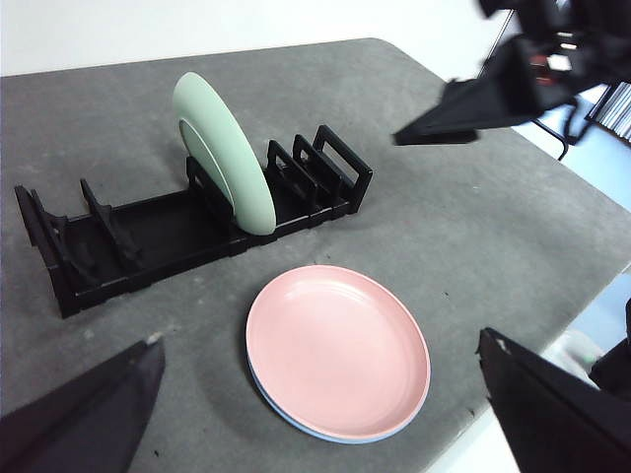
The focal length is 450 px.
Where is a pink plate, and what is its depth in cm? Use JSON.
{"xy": [338, 354], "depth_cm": 48.9}
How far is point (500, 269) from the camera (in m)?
0.662
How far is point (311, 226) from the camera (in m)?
0.623
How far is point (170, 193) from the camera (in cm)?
57.7
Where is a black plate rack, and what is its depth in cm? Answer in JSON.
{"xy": [104, 253], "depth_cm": 50.5}
